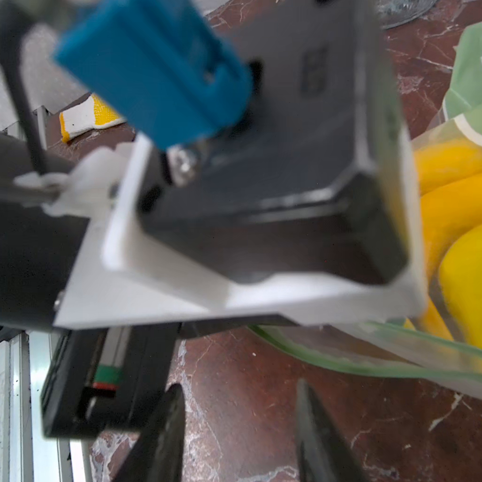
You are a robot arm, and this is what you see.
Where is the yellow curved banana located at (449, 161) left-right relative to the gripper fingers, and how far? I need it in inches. right 5.1
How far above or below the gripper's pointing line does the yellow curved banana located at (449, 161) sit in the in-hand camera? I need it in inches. up 1.1
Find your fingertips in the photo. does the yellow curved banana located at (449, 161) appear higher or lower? higher
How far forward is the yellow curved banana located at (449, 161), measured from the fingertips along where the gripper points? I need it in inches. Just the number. 5.0
